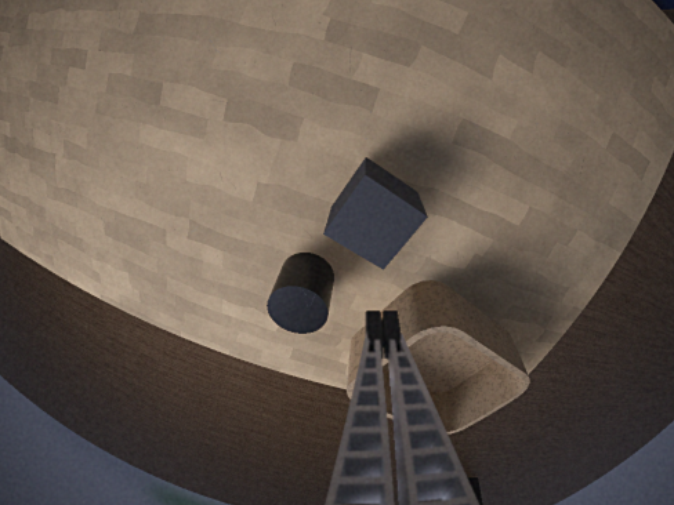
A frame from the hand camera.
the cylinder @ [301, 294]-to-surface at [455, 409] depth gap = 9 centimetres
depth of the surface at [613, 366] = 133 centimetres
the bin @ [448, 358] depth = 33 centimetres
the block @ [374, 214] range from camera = 20 centimetres
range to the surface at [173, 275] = 31 centimetres
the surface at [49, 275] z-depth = 136 centimetres
